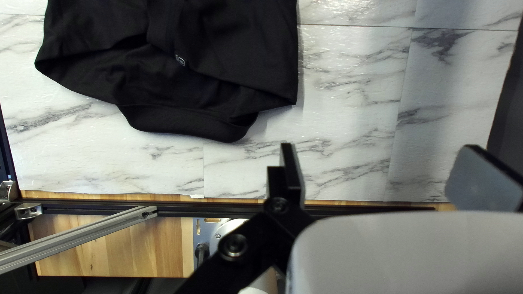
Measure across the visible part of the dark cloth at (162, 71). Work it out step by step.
True span ~ 36.0 cm
Opposite edges: (40, 71), (297, 71)
Apparent span = 297 - 40 = 257 px
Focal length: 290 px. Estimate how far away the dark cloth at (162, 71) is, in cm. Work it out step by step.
Distance = focal length * true span / apparent span = 290 * 36.0 / 257 = 40.6 cm
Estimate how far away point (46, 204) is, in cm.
47.3
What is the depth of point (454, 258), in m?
0.065
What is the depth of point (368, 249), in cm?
6.8
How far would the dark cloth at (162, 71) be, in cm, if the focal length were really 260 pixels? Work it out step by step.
Distance = focal length * true span / apparent span = 260 * 36.0 / 257 = 36.4 cm
